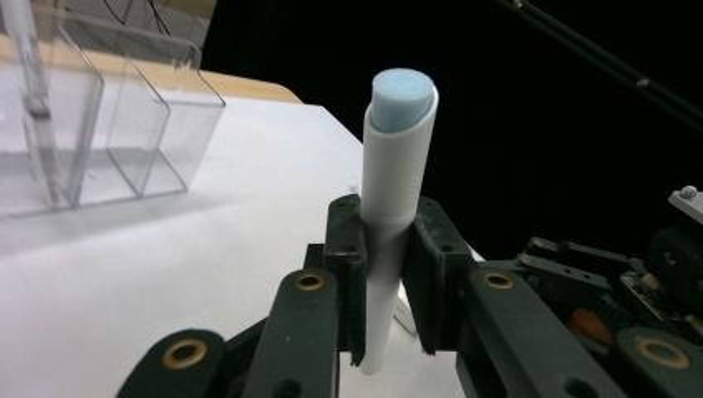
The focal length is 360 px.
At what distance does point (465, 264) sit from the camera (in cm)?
7.8

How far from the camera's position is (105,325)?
19.0cm

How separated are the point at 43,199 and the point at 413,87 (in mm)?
242

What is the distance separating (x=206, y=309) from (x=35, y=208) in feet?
0.384

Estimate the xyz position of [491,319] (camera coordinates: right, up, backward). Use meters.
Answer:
(0.024, -0.021, -0.061)

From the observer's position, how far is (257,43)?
1.290 m

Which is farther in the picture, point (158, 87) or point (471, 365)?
point (158, 87)

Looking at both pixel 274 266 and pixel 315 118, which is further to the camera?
pixel 315 118

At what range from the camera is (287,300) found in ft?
0.211

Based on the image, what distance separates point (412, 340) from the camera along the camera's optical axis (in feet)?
1.017

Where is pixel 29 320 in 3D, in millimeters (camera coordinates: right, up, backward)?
(-156, -60, -174)

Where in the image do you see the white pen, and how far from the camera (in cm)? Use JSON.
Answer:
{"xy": [393, 224], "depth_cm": 9.0}

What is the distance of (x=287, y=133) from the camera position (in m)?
0.480

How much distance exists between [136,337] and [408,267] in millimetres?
174

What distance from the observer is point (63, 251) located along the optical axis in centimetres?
20.7

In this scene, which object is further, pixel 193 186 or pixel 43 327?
pixel 193 186

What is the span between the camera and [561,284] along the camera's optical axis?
0.199 metres

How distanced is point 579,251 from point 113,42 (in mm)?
321
